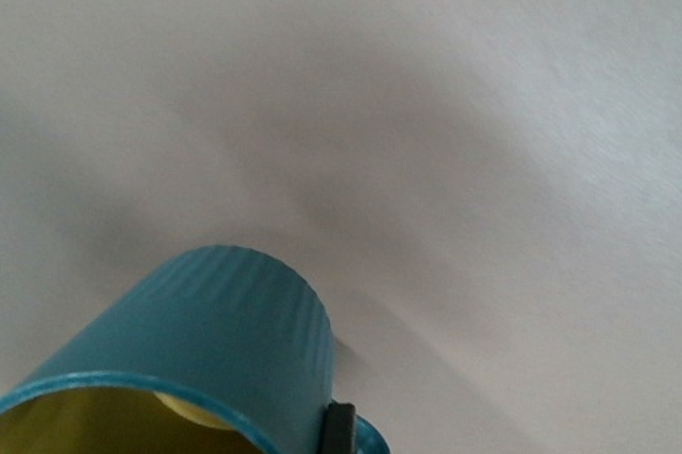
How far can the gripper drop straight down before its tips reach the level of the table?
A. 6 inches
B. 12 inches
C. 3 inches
C.
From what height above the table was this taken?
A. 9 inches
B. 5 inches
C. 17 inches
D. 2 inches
A.
